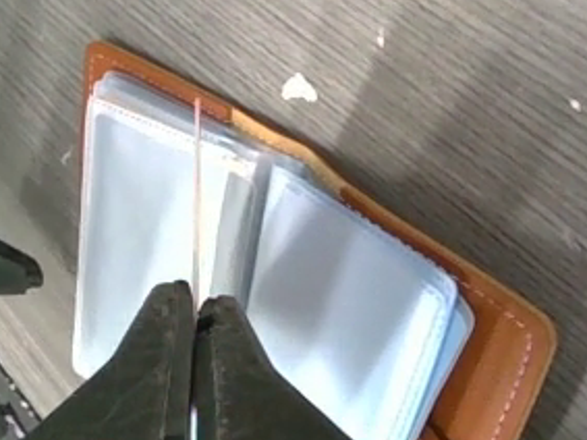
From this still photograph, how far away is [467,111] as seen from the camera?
18.5 cm

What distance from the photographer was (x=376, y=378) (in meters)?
0.187

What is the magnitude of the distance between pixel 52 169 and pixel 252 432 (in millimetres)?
227

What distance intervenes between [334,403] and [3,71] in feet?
0.575

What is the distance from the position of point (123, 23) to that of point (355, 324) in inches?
4.52

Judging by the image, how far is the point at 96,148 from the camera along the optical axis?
24.3 centimetres

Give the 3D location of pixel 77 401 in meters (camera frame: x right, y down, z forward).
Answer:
(-0.023, 0.019, 0.094)

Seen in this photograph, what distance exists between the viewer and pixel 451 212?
0.194 meters

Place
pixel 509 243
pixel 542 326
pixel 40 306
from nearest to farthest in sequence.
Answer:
pixel 542 326
pixel 509 243
pixel 40 306

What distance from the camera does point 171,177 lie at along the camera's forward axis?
0.752 ft

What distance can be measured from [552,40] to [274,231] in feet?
0.256

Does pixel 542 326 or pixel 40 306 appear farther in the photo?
pixel 40 306

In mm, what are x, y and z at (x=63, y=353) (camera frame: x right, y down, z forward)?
(-84, 49, 322)

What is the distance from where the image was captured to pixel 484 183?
0.614 ft

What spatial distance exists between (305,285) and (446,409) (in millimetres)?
43

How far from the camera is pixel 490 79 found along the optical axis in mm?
180

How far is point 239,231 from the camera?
0.726 ft

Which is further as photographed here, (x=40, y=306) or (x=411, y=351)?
(x=40, y=306)

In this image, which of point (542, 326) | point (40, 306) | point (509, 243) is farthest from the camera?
point (40, 306)

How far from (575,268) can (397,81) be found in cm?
5.3

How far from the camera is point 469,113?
0.185 m

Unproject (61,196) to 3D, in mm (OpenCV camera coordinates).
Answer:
(-78, -8, 297)
